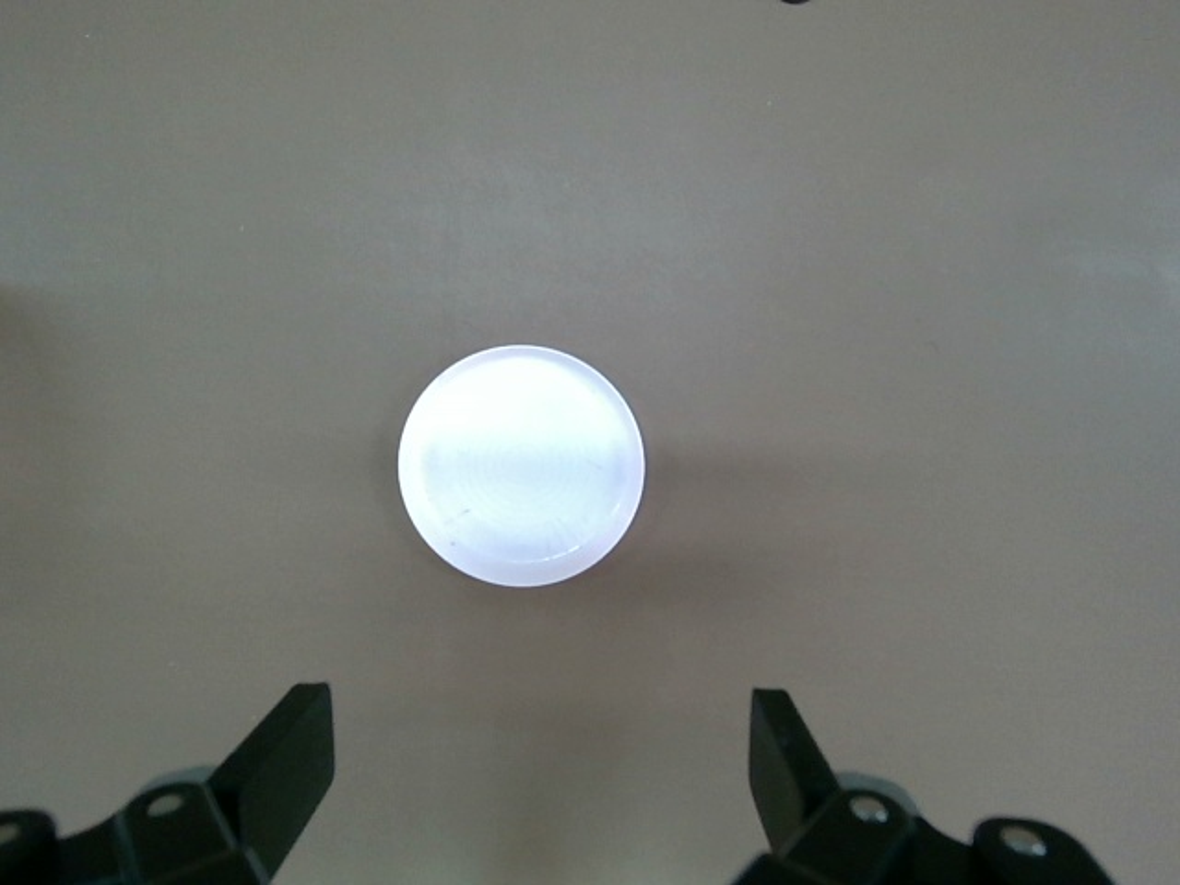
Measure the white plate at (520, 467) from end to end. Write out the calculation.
Real size: about 18.7 cm
Edge pixels: (436, 552), (608, 380)
Size in pixels = sqrt((608 - 436)^2 + (552 - 380)^2) = 243 px
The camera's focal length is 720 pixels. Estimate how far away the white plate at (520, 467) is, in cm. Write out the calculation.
Depth = focal length * real size / size in pixels = 720 * 18.7 / 243 = 55.4 cm
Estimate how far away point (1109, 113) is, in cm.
53.5
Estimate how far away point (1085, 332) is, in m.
0.557
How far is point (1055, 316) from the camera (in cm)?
55.5
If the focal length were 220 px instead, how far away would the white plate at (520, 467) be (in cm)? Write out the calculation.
Depth = focal length * real size / size in pixels = 220 * 18.7 / 243 = 16.9 cm
